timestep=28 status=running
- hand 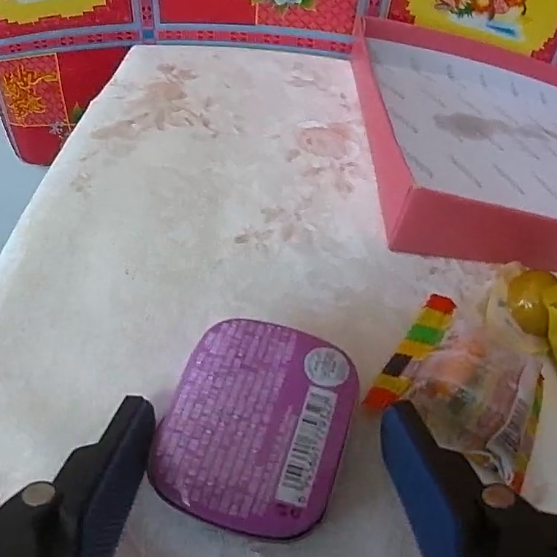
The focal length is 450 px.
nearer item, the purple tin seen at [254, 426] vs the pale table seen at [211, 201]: The purple tin
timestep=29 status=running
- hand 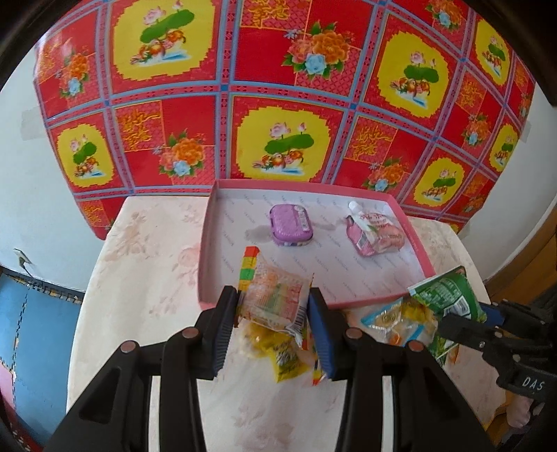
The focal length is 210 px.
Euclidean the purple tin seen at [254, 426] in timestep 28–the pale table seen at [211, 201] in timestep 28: 0.100 m
